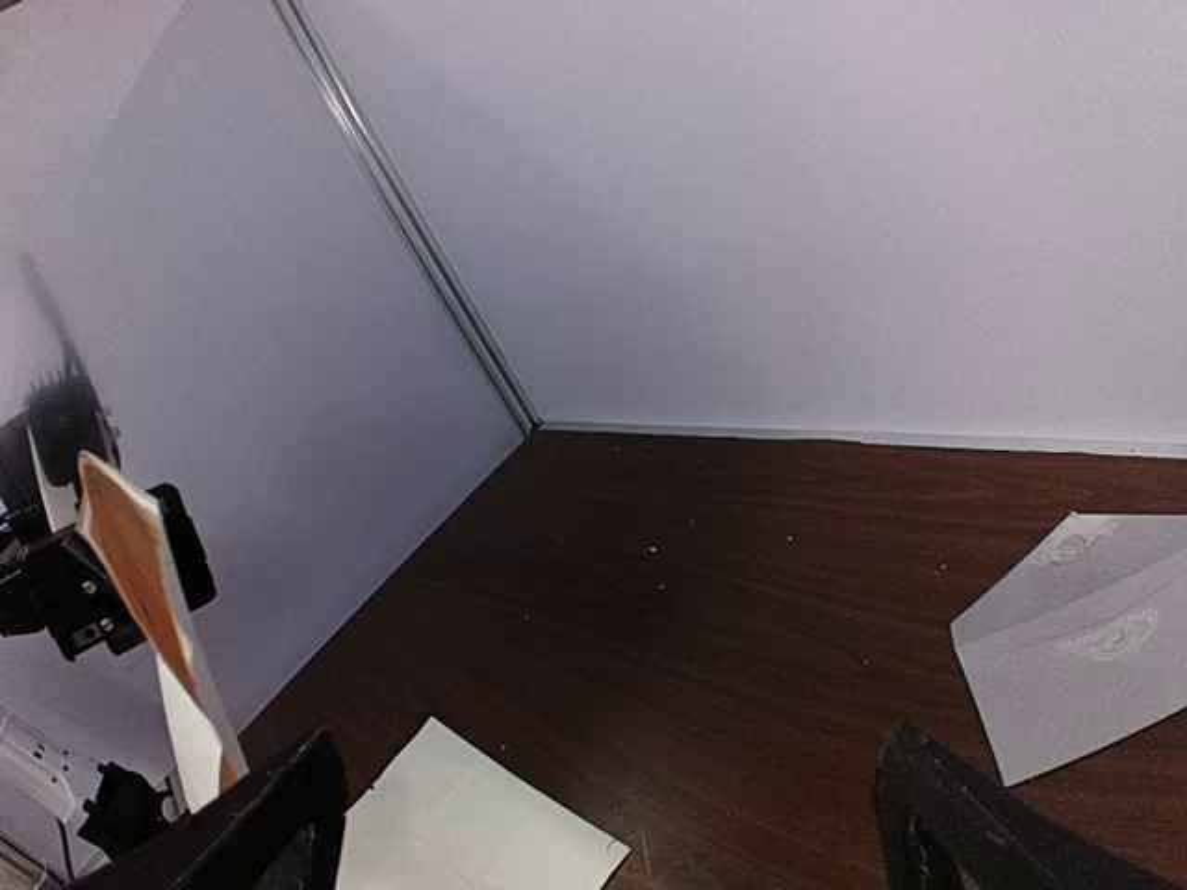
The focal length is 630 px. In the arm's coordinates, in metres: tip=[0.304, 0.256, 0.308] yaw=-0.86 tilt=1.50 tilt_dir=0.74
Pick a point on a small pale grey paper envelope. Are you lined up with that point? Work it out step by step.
Small pale grey paper envelope: pixel (1072, 644)
Spot straight below the gripper: below the image
Error right in the image ~ 0.197 m
Error up in the image ~ 0.160 m
Image right, in the arm's axes = (cos(yaw), sin(yaw)) = (cos(-0.86), sin(-0.86)) = (0.652, -0.758)
Image up, in the arm's axes = (-sin(yaw), cos(yaw)) = (0.758, 0.652)
Move = error right * image right + error up * image up = 0.197 * (0.652, -0.758) + 0.160 * (0.758, 0.652) = (0.250, -0.045) m
Goal = tip + move = (0.304, 0.256) + (0.250, -0.045) = (0.554, 0.211) m
Length of the move = sqrt(0.250**2 + (-0.045)**2) = 0.254 m
Lined up (within 0.02 m)? 0.254 >= 0.02, so no
